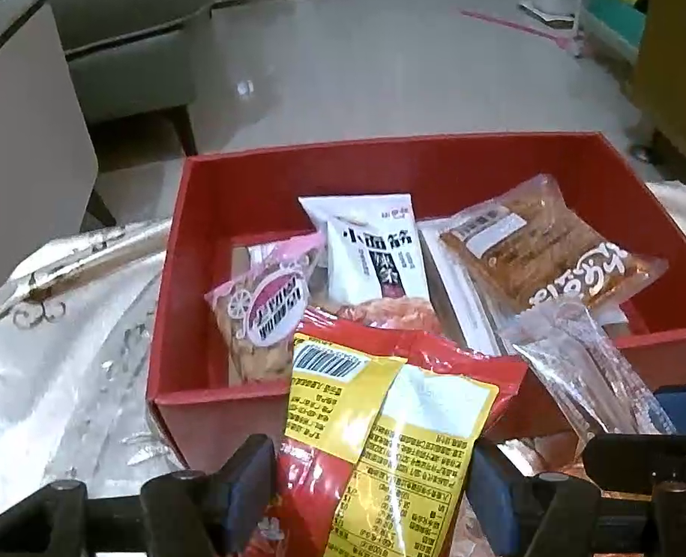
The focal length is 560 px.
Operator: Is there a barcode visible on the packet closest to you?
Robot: Yes, there is.
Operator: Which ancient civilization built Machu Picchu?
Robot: The Inca
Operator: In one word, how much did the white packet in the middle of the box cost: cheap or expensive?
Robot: Unknown
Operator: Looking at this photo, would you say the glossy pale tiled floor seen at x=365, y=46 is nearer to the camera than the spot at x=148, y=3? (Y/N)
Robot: N
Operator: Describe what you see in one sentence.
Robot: A red and yellow snack packet is held up by black gripper jaws in front of an open red box with several other packaged snacks in it, on a shiny pale cloth.
